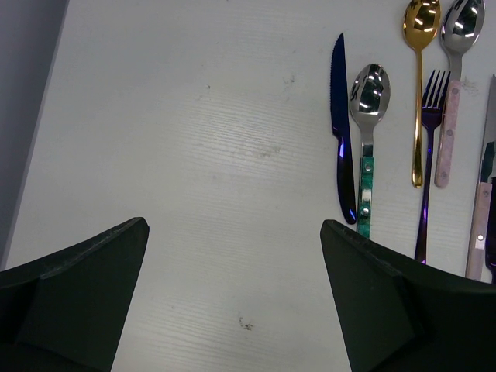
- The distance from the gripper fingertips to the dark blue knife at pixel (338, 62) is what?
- 0.271 meters
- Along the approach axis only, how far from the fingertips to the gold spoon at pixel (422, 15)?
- 0.266 meters
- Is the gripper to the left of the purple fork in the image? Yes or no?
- Yes
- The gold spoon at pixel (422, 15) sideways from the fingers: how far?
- Right by 0.193 meters
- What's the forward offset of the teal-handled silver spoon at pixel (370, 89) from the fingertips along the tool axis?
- 0.197 meters
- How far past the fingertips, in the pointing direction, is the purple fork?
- 0.207 meters
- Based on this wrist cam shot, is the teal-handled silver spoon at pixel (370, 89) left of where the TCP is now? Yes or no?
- No
